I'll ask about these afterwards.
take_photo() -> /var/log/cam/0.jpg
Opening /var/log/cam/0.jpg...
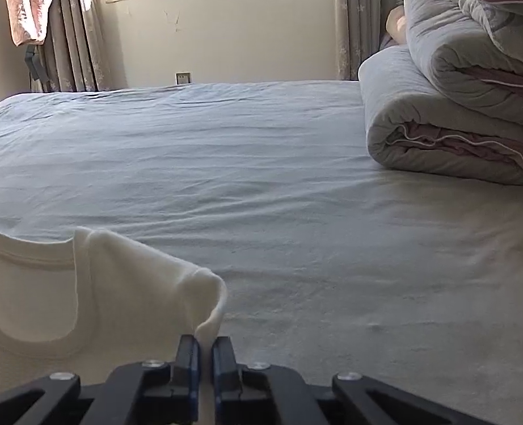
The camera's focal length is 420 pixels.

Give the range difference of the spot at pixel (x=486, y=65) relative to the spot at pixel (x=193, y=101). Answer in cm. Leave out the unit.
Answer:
-65.3
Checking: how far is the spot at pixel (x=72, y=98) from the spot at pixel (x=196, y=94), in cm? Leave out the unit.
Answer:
51.1
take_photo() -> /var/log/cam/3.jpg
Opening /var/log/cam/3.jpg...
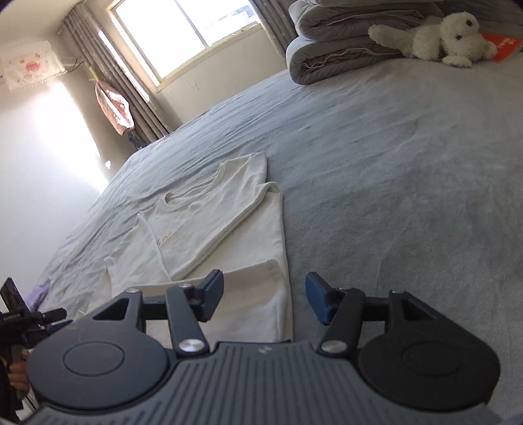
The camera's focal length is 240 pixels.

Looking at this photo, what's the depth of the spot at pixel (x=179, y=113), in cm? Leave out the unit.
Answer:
247.5
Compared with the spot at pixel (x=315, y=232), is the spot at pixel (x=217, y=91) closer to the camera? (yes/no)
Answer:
no
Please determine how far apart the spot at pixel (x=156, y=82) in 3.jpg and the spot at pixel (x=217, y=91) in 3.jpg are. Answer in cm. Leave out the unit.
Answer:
75.2
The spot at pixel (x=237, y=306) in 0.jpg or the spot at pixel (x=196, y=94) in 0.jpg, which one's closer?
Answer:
spot at pixel (x=237, y=306) in 0.jpg
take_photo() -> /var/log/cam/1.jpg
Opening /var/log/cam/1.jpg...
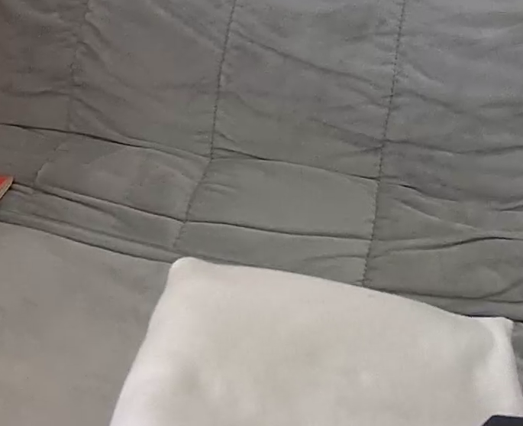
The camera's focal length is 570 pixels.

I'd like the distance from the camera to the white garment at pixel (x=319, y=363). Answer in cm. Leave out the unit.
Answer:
21.5
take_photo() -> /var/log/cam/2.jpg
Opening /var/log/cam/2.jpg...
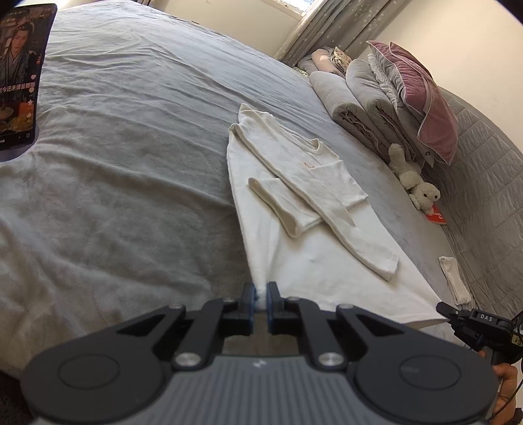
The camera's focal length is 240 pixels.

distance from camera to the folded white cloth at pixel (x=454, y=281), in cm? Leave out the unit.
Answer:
61.0
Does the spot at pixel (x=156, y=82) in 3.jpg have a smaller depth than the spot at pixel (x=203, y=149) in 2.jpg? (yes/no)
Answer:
no
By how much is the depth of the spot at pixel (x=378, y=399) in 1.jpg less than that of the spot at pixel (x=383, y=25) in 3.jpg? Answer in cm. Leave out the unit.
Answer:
22.1
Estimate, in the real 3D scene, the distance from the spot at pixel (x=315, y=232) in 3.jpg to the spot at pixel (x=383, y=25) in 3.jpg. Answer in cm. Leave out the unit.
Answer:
61.8
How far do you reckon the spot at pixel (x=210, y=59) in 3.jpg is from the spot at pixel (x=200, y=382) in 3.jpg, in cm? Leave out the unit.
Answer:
272.7
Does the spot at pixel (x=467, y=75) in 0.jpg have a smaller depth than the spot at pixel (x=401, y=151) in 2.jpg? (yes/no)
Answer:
yes
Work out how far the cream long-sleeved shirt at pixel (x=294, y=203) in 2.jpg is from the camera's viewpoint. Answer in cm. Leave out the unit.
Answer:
32.7
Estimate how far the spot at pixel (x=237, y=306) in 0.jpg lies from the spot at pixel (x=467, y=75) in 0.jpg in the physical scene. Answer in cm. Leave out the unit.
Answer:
47.6
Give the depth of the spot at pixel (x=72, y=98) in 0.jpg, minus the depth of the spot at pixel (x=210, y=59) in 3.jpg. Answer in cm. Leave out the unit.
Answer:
-72.0
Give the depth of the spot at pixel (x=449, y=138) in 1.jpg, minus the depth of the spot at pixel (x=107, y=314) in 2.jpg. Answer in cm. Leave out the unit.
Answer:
31.8
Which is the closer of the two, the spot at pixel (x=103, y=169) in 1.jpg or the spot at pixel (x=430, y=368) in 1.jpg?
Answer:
spot at pixel (x=430, y=368) in 1.jpg
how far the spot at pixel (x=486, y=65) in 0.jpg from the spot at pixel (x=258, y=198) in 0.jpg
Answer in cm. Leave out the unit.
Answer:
40.1
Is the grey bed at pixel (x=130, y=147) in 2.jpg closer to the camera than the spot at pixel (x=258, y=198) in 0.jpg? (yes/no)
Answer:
yes
